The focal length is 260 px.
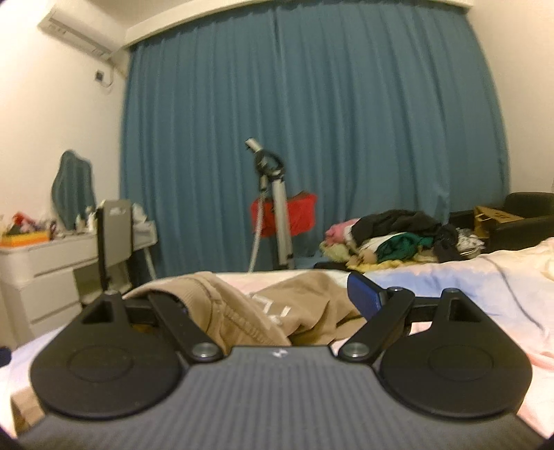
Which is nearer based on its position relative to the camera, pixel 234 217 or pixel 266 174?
pixel 266 174

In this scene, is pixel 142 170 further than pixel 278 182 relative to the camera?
Yes

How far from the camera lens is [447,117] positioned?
1.392 meters

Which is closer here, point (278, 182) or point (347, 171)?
point (278, 182)

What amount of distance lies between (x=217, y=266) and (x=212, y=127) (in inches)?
38.74

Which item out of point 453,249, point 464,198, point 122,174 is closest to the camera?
point 453,249

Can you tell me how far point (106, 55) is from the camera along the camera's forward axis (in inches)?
60.50

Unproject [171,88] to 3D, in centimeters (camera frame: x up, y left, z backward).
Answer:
(106.1, 89.1, -173.2)

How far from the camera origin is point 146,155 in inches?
70.81

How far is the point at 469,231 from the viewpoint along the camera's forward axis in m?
1.381

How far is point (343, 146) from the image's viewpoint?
1.581 meters

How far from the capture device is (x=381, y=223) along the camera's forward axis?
1308 millimetres

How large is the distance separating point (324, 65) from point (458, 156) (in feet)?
3.667

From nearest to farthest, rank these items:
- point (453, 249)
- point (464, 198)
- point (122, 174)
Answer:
1. point (453, 249)
2. point (464, 198)
3. point (122, 174)

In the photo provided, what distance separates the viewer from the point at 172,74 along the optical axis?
1727 mm

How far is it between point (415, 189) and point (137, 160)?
2064mm

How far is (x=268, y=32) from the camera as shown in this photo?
1605mm

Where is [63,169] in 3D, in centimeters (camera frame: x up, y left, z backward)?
(35.5, 151.4, -127.2)

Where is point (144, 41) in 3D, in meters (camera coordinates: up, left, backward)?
(1.701, 1.306, -1.744)

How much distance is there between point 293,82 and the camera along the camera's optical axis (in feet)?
5.303

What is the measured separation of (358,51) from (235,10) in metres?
1.103

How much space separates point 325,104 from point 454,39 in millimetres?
1287

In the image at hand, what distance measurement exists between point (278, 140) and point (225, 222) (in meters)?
0.658
